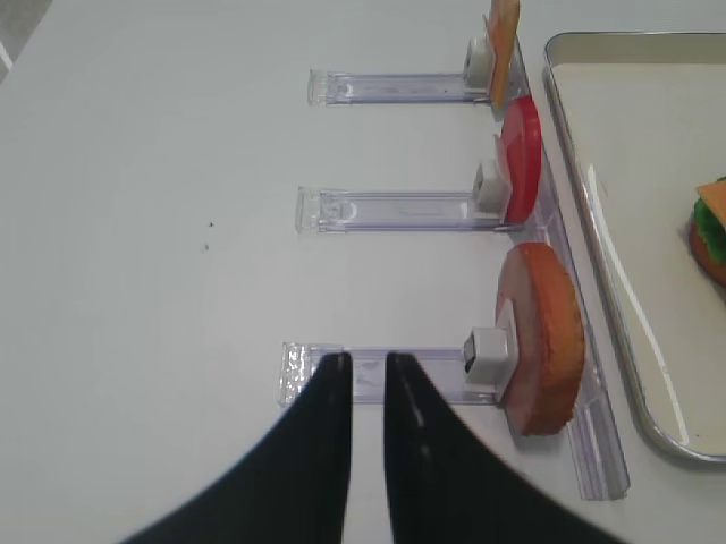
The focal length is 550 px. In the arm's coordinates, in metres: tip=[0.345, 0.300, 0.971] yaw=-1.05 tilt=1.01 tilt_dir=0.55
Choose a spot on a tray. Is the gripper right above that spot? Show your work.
Tray: at (636, 99)
Going straight down, the gripper lands at: (384, 537)
Offset right in the image ≈ 0.218 m
Offset up in the image ≈ 0.320 m
Image right, in the arm's axes = (cos(yaw), sin(yaw)) = (cos(-1.05), sin(-1.05)) = (0.498, -0.867)
Image up, in the arm's axes = (-sin(yaw), cos(yaw)) = (0.867, 0.498)
Move = offset right × image right + offset up × image up = 0.218 × (0.498, -0.867) + 0.320 × (0.867, 0.498) = (0.386, -0.030) m
Target = tip + move = (0.345, 0.300) + (0.386, -0.030) = (0.731, 0.270) m
Length of the move = √(0.386² + (-0.030)²) = 0.387 m
Lined up (within 0.02 m)? 0.387 ≥ 0.02, so no
